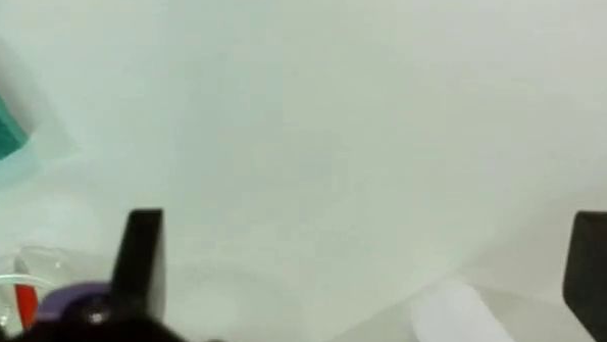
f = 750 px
The depth of the surface at (249, 128) is 48.5 cm.
Judging by eye, the surface at (142, 173) is 48.3 cm from the camera.
The nearer to the camera, of the surface at (43, 22) and the surface at (492, 263), is the surface at (43, 22).
The surface at (231, 318) is at a depth of 53.4 cm.
The estimated distance from the surface at (43, 22) to the surface at (142, 173) is 11.4 cm.
Relative to the camera, the surface at (406, 54) sits at a depth of 48.6 cm.
The distance between the lens and the surface at (16, 124) is 45.6 cm.
Measured in 3D, the distance from the surface at (492, 263) to the surface at (249, 128) is 20.7 cm.
